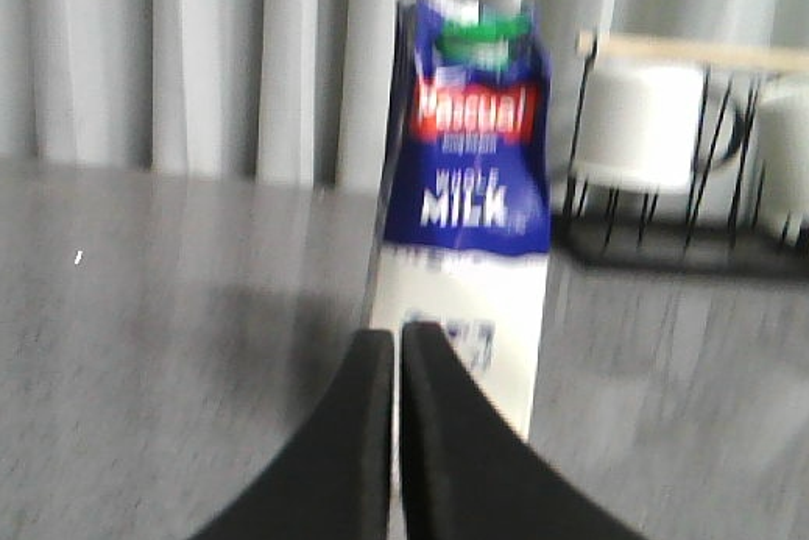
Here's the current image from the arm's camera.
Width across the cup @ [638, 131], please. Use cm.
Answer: 8.9 centimeters
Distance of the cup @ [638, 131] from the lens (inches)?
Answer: 23.2 inches
